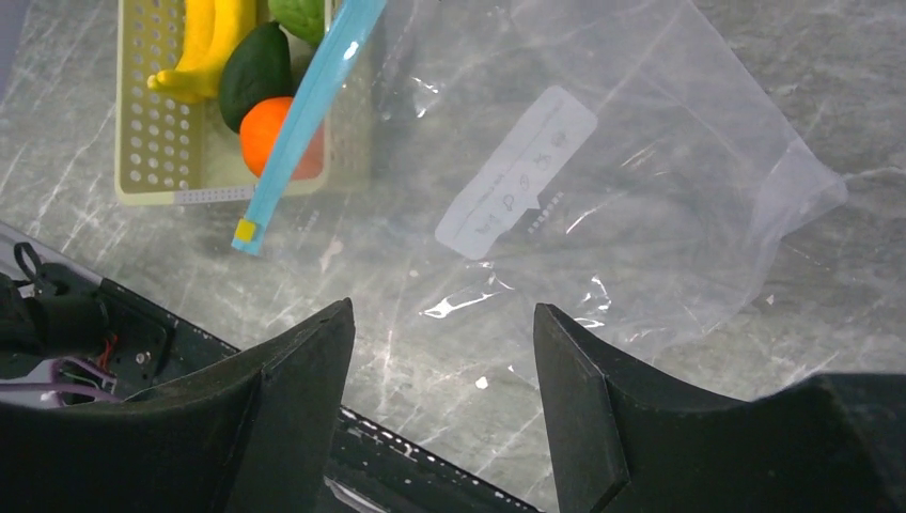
Operator: Suppose the image is cut down the middle and the two halves trade places. Would the food at pixel [255, 79] then sit in the left-hand half?
Robot: no
Operator: Seen from the camera, to align the gripper with the orange at pixel [262, 122], should I move the gripper right or left?
Robot: left
Operator: Were the food at pixel [255, 79] exchanged with an item placed at the very middle of the picture, in which direction, left or right, would the item be carried?
Robot: left
Operator: Compared with the spot now at the image centre, does the orange at pixel [262, 122] slip out of the picture earlier or later when the camera turns right?
Robot: earlier
